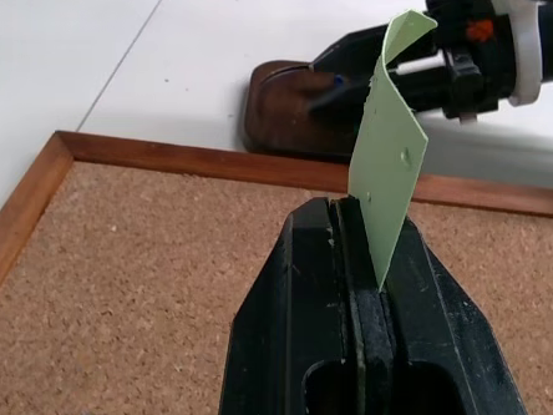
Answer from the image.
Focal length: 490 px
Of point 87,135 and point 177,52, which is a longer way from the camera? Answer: Point 177,52
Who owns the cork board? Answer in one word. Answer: Unknown
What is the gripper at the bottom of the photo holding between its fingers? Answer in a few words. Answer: A pale green piece of paper
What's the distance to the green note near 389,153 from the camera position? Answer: 2.9 inches
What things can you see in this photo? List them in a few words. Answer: Cork board, green paper, black grippers, brown object, white surface
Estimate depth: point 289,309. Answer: 2.5 inches
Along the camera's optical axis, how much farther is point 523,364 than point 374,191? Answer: 4.7 inches
